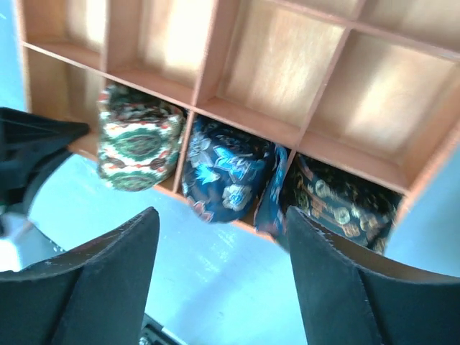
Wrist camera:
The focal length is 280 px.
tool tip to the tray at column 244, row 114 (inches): 4
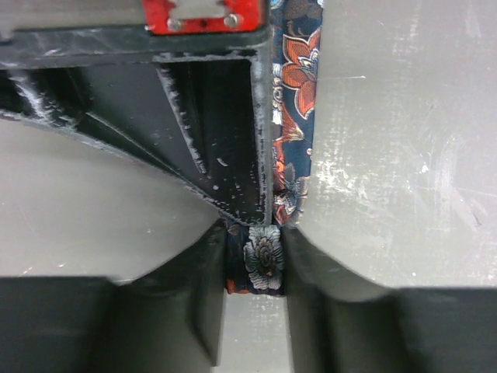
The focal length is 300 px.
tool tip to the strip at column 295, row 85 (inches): 3
